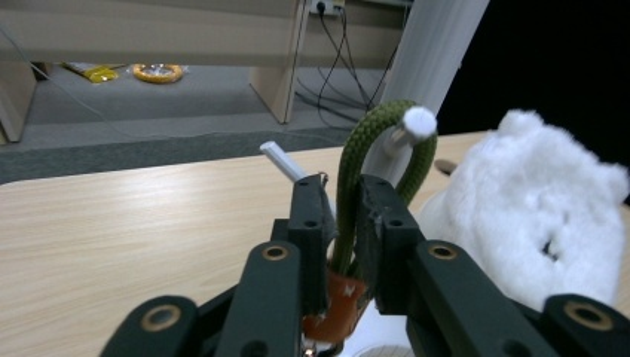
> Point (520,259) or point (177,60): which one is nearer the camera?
point (520,259)
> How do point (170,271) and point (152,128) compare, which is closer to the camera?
point (170,271)
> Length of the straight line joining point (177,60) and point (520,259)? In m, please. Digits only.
1.34
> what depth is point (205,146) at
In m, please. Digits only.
1.49
